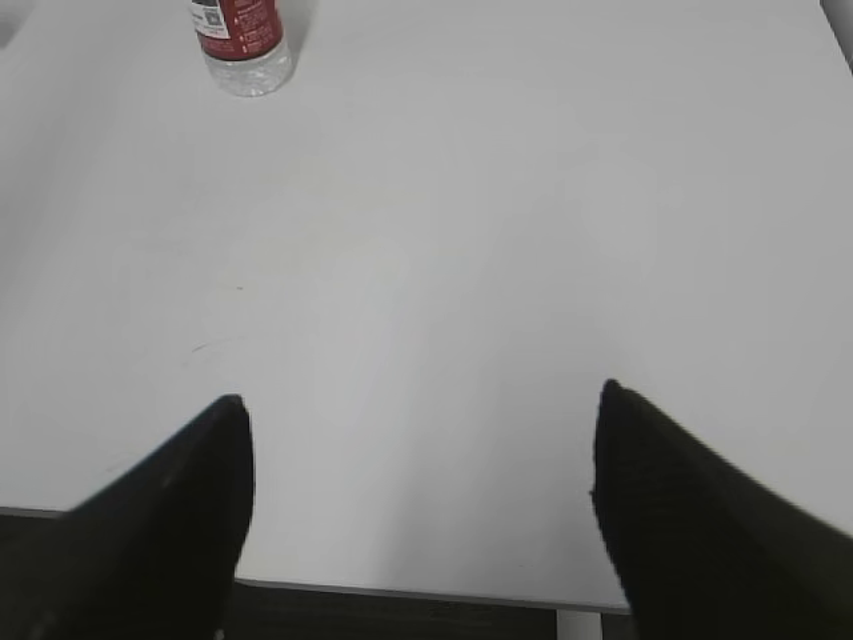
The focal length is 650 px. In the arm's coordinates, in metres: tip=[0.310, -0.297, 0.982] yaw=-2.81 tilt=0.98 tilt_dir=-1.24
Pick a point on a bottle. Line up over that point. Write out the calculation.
Bottle: pixel (241, 44)
Where the gripper would land: (414, 594)
Error right in the image ≈ -0.120 m
Error up in the image ≈ 0.356 m
Image right, in the arm's axes = (cos(yaw), sin(yaw)) = (cos(-2.81), sin(-2.81)) = (-0.946, -0.326)
Image up, in the arm's axes = (-sin(yaw), cos(yaw)) = (0.326, -0.946)
Move = error right × image right + error up × image up = -0.120 × (-0.946, -0.326) + 0.356 × (0.326, -0.946) = (0.230, -0.298) m
Target = tip + move = (0.310, -0.297) + (0.230, -0.298) = (0.540, -0.595) m
Length of the move = √(0.230² + (-0.298)²) = 0.376 m
Lined up to begin with (within 0.02 m)? 0.376 ≥ 0.02, so no
